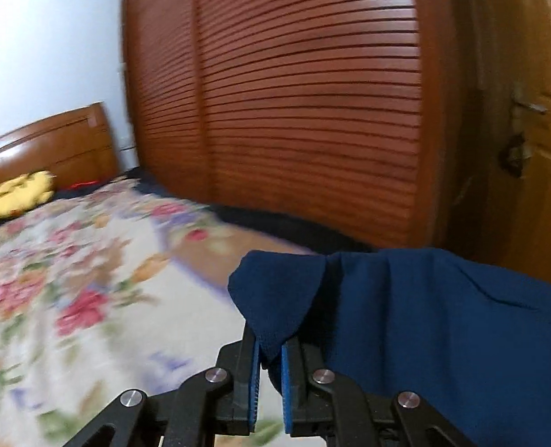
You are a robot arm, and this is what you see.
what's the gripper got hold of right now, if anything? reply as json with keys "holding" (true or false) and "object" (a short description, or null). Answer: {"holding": true, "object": "dark navy blue cloth"}
Determine whether the louvred wooden wardrobe at (x=305, y=103) or the spot at (x=181, y=373) is closer to the camera. Answer: the spot at (x=181, y=373)
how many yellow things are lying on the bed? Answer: just one
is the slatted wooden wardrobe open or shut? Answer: shut
